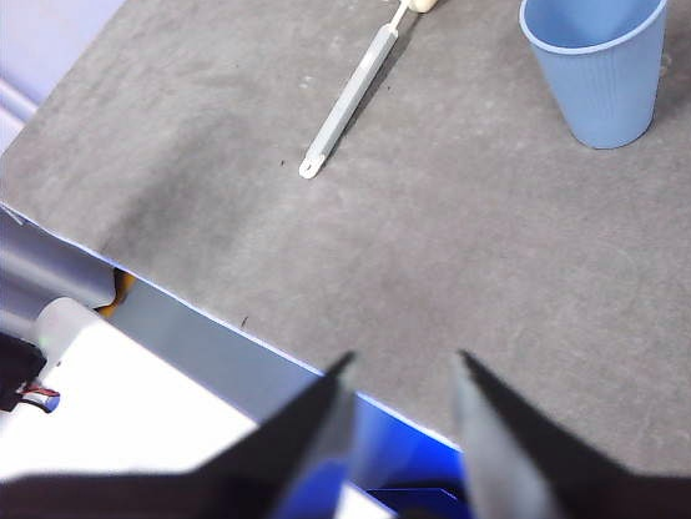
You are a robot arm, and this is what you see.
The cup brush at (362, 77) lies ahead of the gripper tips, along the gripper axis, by 17 in.
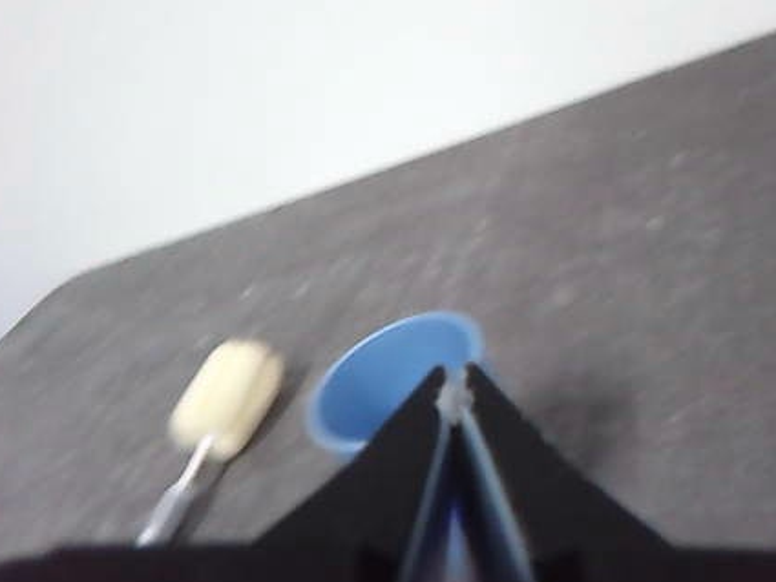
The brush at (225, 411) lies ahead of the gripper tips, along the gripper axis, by 13 in.
